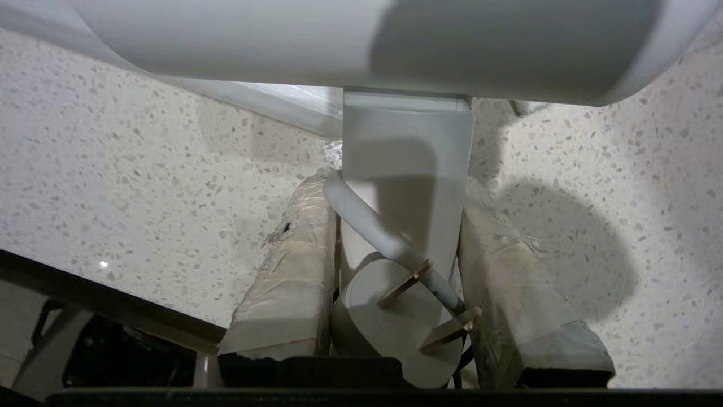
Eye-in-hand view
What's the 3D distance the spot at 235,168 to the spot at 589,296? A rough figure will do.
Just about 0.23 m.
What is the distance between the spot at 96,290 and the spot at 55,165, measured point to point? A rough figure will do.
I get 0.09 m.
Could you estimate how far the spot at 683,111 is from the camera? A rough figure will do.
Its depth is about 0.20 m.
